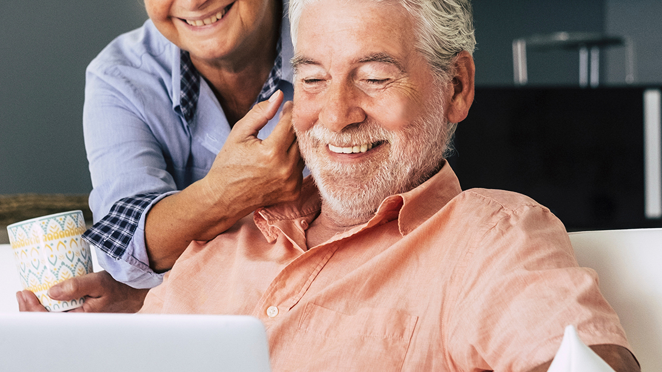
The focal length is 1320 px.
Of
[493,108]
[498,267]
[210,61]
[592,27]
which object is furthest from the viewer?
[592,27]

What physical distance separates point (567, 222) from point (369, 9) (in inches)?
79.6

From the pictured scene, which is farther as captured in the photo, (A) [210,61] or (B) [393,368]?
(A) [210,61]

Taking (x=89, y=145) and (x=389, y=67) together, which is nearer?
(x=389, y=67)

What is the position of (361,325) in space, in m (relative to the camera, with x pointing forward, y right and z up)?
(1.39, 0.03, -0.15)

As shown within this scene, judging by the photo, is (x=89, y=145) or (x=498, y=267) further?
(x=89, y=145)

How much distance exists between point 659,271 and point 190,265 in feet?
1.85

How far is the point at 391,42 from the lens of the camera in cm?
148

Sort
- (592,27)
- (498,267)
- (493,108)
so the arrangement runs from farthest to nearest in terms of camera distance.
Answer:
(592,27) → (493,108) → (498,267)

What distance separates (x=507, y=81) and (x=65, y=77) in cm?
149

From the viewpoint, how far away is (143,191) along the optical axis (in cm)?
175

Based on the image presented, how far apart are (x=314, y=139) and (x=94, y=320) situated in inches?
22.2

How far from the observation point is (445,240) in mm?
1409

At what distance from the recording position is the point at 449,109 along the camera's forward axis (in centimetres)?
155

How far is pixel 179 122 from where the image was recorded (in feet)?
6.06

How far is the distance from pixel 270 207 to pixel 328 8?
269mm

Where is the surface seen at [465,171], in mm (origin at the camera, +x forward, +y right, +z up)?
(3315, 339, 36)

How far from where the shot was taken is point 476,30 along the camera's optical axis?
4264 mm

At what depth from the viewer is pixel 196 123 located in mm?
1853

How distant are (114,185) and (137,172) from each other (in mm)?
35

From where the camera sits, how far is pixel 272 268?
1.53m

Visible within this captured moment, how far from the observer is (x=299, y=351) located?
4.64 ft

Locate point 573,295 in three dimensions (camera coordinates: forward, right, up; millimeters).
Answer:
(1265, 233, -106)
